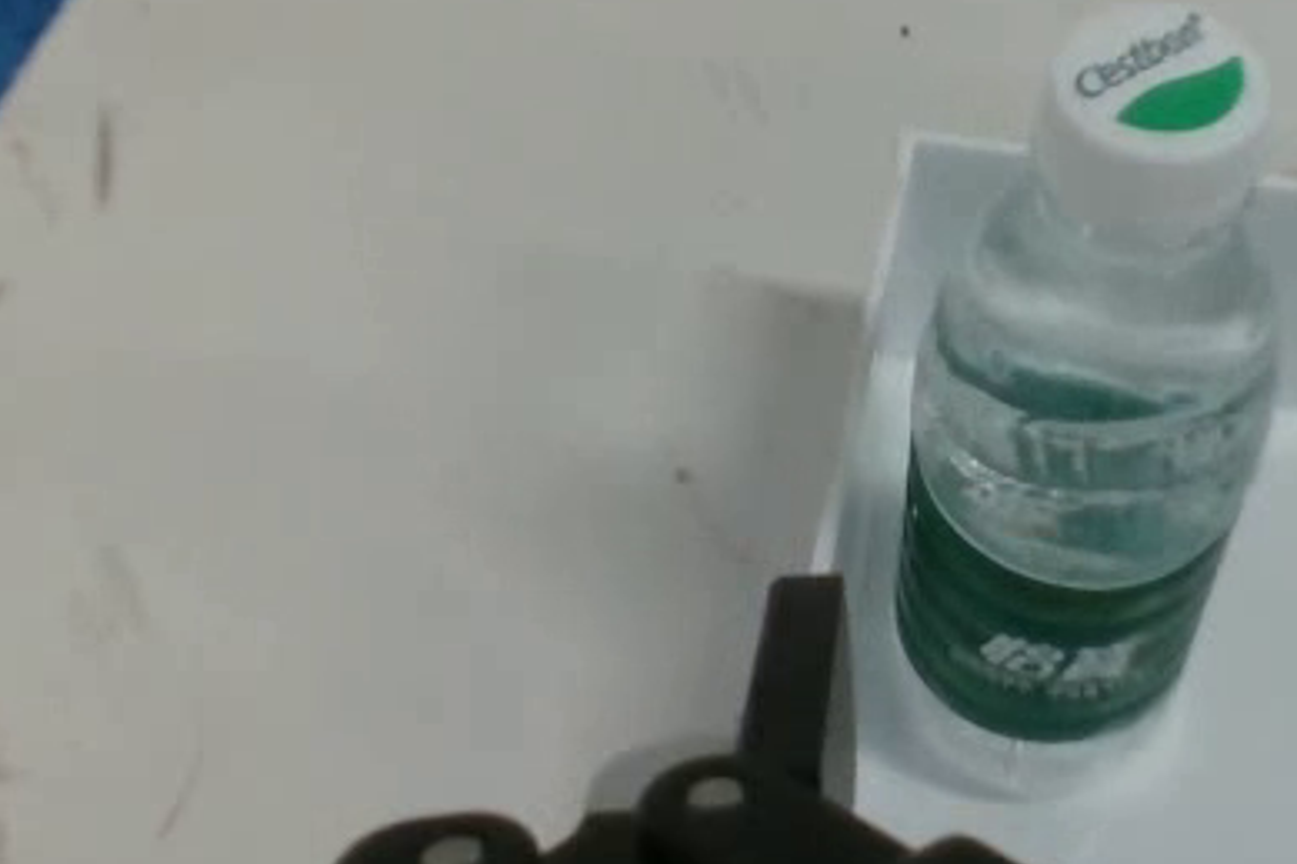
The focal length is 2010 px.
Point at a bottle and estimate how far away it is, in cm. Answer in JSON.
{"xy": [1095, 375], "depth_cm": 29.1}
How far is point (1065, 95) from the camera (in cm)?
26.7
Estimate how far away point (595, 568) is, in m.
0.42
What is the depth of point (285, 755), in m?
0.39
